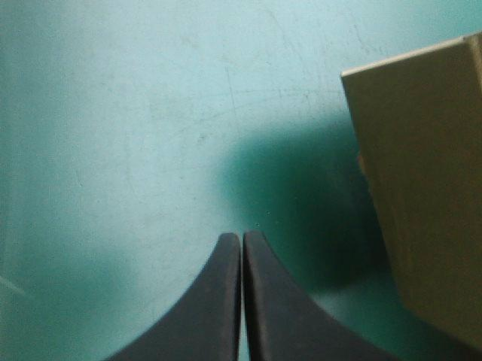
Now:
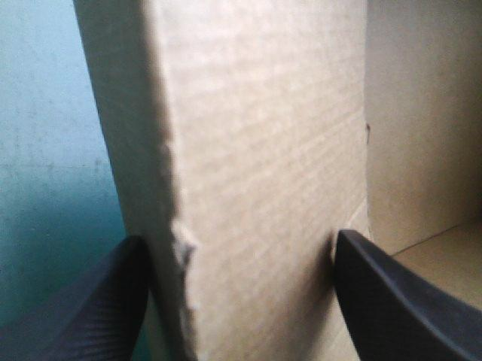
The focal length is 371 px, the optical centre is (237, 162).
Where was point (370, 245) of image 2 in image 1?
on the gripper
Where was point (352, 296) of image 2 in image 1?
on the gripper
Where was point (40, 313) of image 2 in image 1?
on the gripper
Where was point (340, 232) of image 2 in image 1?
on the gripper
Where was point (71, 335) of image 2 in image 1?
on the gripper
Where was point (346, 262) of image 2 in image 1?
on the gripper
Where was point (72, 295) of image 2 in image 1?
on the gripper
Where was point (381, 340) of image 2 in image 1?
on the gripper
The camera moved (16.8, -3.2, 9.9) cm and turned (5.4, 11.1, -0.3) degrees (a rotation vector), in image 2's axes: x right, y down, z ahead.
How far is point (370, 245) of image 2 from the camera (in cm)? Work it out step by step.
Same point in image 1: it moves with the camera, so can't triangulate
Depth ≈ 10.4 cm
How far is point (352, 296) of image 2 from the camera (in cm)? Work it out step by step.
Same point in image 1: it moves with the camera, so can't triangulate
Depth ≈ 10.5 cm
